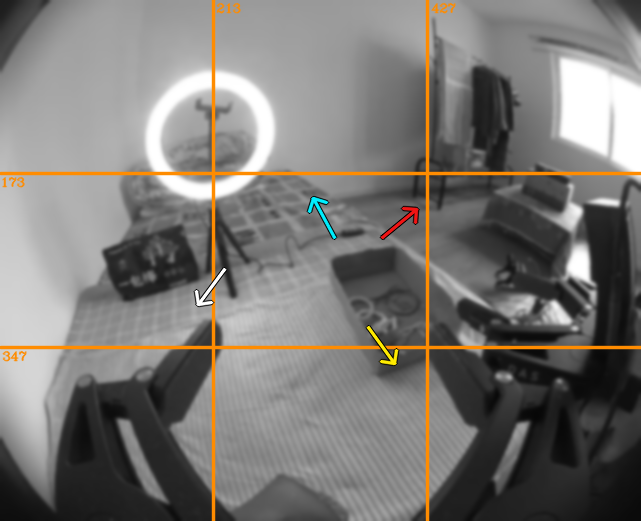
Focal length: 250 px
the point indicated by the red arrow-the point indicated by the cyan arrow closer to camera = The point indicated by the cyan arrow.
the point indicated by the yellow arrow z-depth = 33.3 cm.
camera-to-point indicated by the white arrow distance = 48.7 cm.
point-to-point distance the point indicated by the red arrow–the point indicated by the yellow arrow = 168.3 cm.
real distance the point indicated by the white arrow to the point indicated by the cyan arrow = 78.3 cm.
